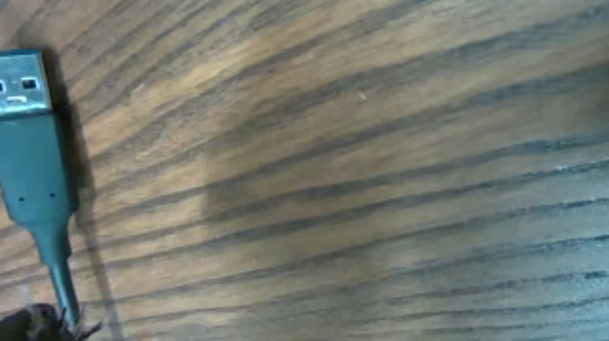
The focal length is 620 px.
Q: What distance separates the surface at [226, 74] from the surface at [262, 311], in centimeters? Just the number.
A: 5.7
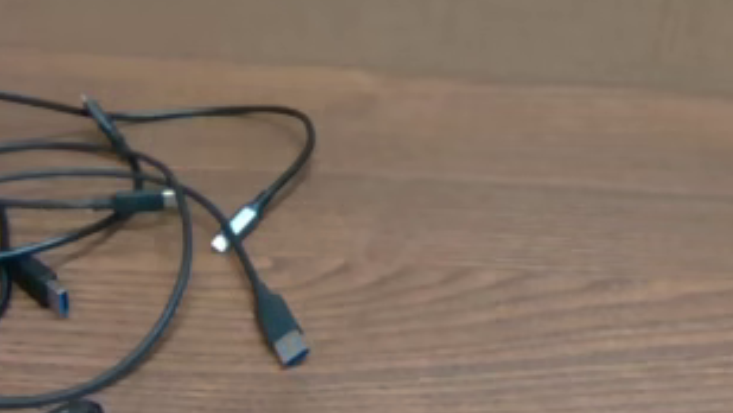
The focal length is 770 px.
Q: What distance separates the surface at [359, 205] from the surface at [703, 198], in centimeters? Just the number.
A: 21.4
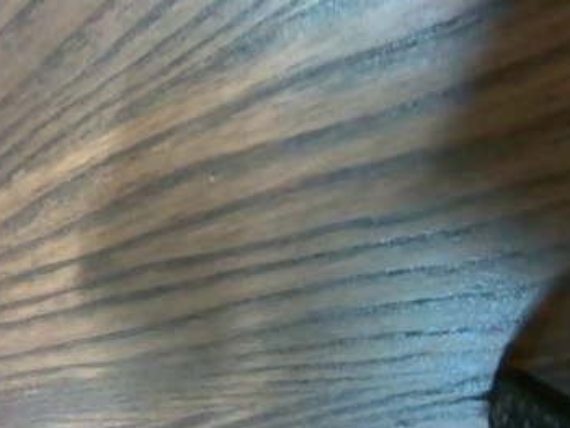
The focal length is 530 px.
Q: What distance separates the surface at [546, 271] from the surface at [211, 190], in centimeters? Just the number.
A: 6.0
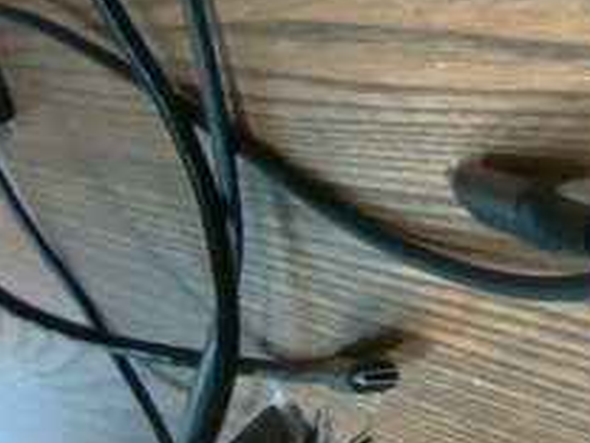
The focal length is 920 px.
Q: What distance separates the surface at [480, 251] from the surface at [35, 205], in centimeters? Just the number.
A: 22.1
